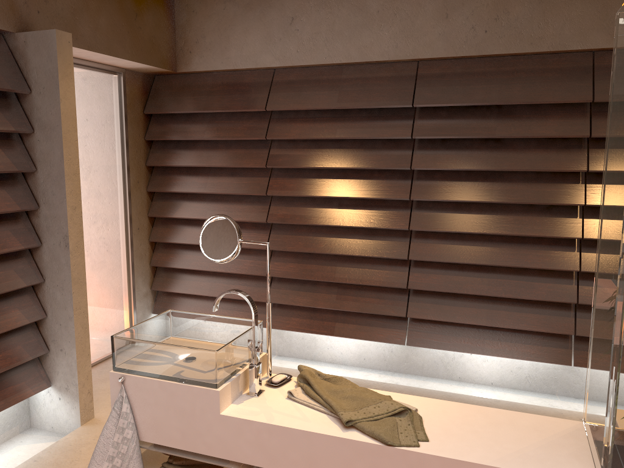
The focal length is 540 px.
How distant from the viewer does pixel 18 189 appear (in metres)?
2.67

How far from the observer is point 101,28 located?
3.17 m

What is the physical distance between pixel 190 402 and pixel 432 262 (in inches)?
82.7

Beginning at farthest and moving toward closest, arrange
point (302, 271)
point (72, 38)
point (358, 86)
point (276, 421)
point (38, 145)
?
point (302, 271), point (358, 86), point (72, 38), point (38, 145), point (276, 421)

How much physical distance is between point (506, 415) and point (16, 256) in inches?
93.1

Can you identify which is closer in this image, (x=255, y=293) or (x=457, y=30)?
(x=457, y=30)

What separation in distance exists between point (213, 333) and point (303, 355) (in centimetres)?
198

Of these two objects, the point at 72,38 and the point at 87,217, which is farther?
the point at 87,217

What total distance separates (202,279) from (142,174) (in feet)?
2.92

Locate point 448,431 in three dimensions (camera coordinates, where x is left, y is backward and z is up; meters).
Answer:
(-0.40, -1.60, -0.59)

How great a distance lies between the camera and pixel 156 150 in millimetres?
4019

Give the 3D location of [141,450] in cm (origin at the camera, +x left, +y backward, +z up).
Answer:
(63, -201, -80)

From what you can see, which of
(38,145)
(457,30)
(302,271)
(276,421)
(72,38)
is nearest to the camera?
(276,421)

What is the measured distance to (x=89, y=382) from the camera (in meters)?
2.89

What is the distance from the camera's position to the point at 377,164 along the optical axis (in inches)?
134

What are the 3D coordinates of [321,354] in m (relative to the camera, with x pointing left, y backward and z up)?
(-0.07, -3.91, -0.88)

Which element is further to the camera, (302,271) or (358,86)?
(302,271)

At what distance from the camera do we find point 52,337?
2.83 meters

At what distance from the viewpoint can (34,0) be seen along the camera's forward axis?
2.72 metres

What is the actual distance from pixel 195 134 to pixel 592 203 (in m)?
2.58

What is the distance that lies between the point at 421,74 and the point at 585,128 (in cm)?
99

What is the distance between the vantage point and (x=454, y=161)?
3256 millimetres

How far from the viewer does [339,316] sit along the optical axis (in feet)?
12.2
